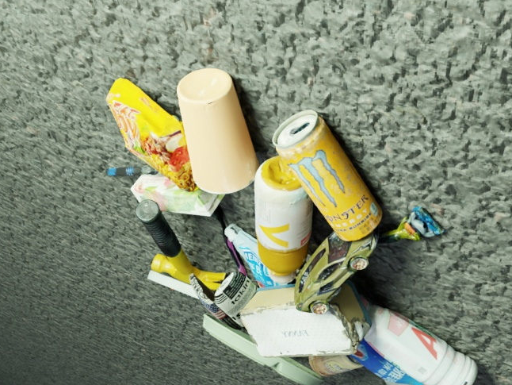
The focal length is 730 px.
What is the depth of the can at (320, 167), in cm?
78.3
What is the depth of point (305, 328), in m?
0.946
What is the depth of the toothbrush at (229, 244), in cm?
106.7
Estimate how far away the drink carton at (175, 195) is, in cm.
95.9
